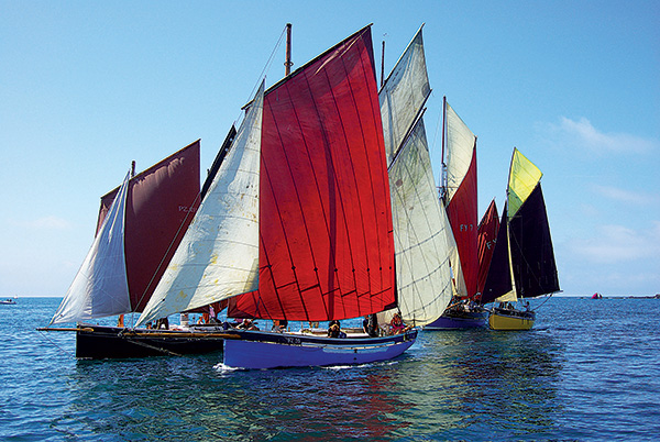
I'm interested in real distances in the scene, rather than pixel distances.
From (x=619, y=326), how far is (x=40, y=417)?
70825mm

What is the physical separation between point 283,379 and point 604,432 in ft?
43.1

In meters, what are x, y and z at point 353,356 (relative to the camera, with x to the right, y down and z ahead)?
(1.28, 7.33, 28.05)

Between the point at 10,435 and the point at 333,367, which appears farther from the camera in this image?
the point at 333,367

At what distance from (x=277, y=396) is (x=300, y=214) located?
357 inches

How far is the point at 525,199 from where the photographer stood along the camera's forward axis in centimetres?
5444

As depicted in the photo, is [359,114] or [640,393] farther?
[359,114]

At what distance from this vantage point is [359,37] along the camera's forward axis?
2828 centimetres

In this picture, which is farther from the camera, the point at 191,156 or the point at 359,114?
the point at 191,156

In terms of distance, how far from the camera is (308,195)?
2645 centimetres

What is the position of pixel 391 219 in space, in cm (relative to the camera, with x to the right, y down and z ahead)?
(356, -10, 3033)

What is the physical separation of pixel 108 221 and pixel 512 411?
24223 mm

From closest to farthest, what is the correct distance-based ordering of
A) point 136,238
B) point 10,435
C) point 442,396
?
point 10,435, point 442,396, point 136,238

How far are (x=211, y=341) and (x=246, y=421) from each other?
16.1m

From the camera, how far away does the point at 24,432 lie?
17.0m

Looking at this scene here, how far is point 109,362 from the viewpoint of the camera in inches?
1177

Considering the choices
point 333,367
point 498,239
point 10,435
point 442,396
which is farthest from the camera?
point 498,239

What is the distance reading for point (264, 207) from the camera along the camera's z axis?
1000 inches

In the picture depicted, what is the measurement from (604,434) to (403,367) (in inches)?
502

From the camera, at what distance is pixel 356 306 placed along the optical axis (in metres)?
28.3

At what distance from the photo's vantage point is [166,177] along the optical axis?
1355 inches

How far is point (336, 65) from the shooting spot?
27375mm

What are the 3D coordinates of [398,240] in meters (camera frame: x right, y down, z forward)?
(4.38, 1.23, 33.16)
